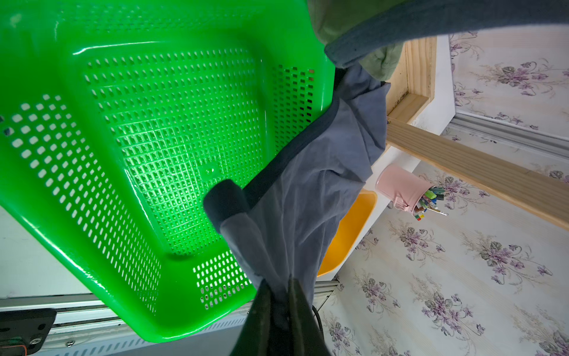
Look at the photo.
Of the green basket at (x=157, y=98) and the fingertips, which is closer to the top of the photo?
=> The green basket at (x=157, y=98) is closer to the top edge than the fingertips.
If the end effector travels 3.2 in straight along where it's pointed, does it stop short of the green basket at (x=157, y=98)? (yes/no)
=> yes
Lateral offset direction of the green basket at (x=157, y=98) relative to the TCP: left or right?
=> For the green basket at (x=157, y=98), it's left.
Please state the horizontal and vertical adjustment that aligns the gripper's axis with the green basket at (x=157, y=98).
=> You'd move 5.3 in left and 2.4 in up.
